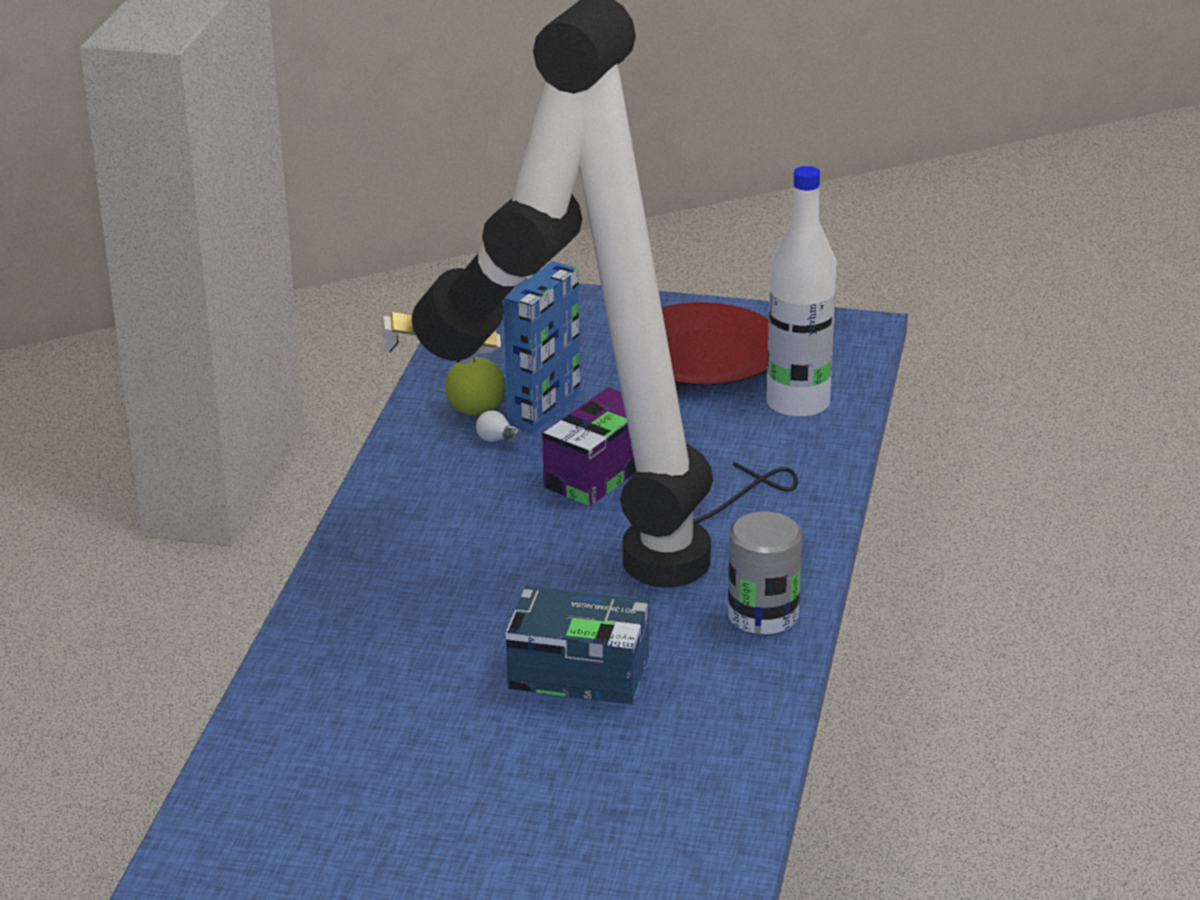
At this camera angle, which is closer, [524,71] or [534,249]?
[534,249]

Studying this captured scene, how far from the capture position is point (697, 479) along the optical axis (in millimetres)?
2634

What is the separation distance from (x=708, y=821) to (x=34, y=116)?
288.9 cm

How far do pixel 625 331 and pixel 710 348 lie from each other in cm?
56.4

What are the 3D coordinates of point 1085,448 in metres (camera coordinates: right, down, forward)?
(0.902, -0.003, 4.646)

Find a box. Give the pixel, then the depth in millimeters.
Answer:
(578,644), 2466 millimeters

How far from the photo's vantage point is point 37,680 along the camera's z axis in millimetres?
4071

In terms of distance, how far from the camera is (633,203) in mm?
2480

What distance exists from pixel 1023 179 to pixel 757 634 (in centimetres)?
322.9

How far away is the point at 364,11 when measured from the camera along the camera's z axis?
16.260ft

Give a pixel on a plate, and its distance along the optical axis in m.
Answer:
(715, 341), 3.105 m

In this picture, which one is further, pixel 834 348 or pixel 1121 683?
pixel 1121 683

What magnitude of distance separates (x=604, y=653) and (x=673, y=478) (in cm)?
23.5

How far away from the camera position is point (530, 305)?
2.842m

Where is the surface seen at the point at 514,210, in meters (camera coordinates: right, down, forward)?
(-0.084, -0.235, 2.458)

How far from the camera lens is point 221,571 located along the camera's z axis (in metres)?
4.331

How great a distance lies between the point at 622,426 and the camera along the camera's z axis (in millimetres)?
2801

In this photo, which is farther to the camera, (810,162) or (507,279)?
(810,162)

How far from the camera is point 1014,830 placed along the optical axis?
3.735 meters
